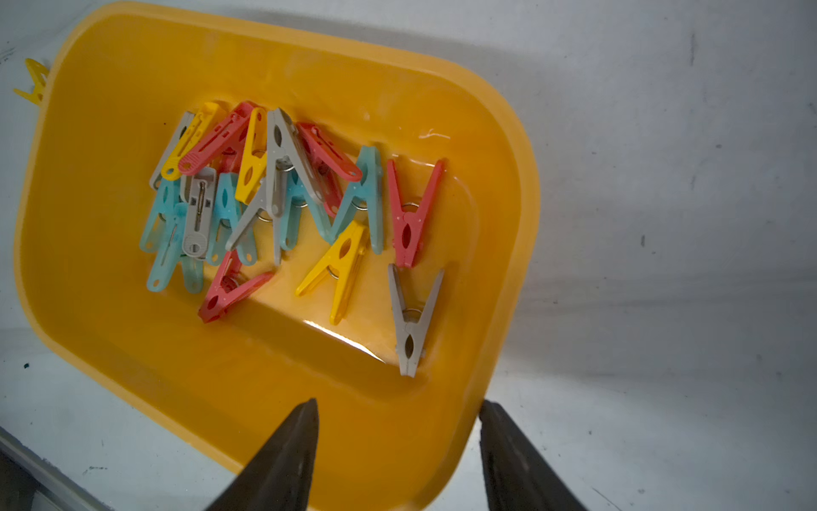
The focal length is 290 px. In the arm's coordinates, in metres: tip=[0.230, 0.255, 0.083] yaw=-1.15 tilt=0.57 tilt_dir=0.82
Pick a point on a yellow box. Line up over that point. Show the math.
Yellow box: at (219, 378)
Where the gripper would land: (430, 359)
Error right in the picture ≈ -0.109 m
Error up in the picture ≈ -0.008 m
Picture right, in the arm's axes = (cos(yaw), sin(yaw)) = (cos(-1.15), sin(-1.15)) = (0.408, -0.913)
Picture up, in the arm's axes = (-sin(yaw), cos(yaw)) = (0.913, 0.408)
Move = error right × picture right + error up × picture up = -0.109 × (0.408, -0.913) + (-0.008) × (0.913, 0.408) = (-0.052, 0.096) m
Goal = tip + move = (0.230, 0.255) + (-0.052, 0.096) = (0.178, 0.351) m
Length of the move = √((-0.052)² + 0.096²) = 0.109 m
Lined up before the move (within 0.02 m)? 0.109 ≥ 0.02, so no
